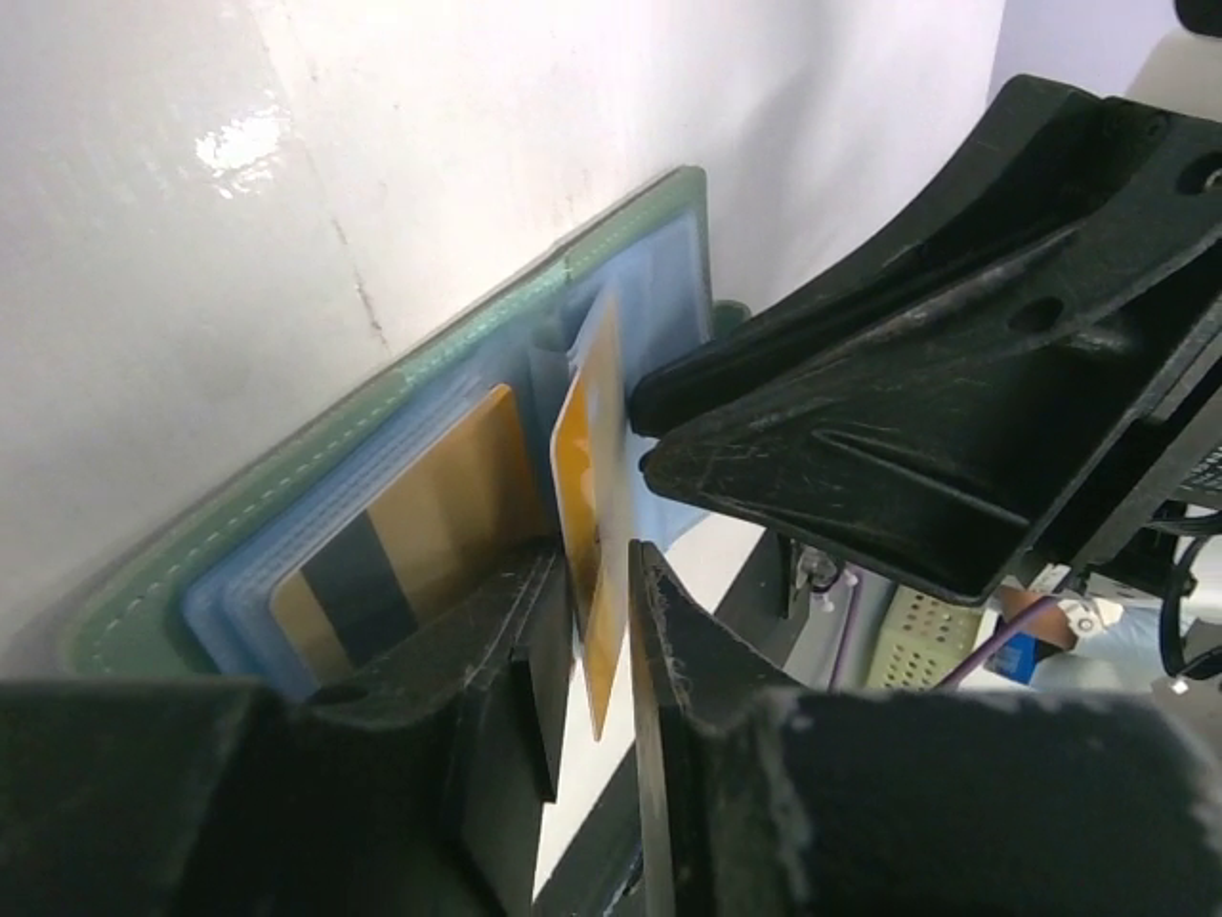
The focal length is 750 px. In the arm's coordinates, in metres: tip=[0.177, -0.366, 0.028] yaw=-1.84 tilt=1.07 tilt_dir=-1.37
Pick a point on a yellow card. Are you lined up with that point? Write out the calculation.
Yellow card: pixel (587, 438)
Spot straight below the gripper: (594, 539)
Gap right in the picture ≈ -0.001 m
Gap up in the picture ≈ 0.023 m
Picture right, in the arm's axes = (cos(yaw), sin(yaw)) = (cos(-1.84), sin(-1.84)) = (-0.266, -0.964)
Picture up, in the arm's axes = (-sin(yaw), cos(yaw)) = (0.964, -0.266)
Move = gap right × picture right + gap up × picture up = -0.001 × (-0.266, -0.964) + 0.023 × (0.964, -0.266) = (0.022, -0.005) m
Target = tip + move = (0.177, -0.366) + (0.022, -0.005) = (0.199, -0.371) m
Length of the move = √(0.022² + (-0.005)²) = 0.023 m
Lined up (within 0.02 m)? 0.023 ≥ 0.02, so no
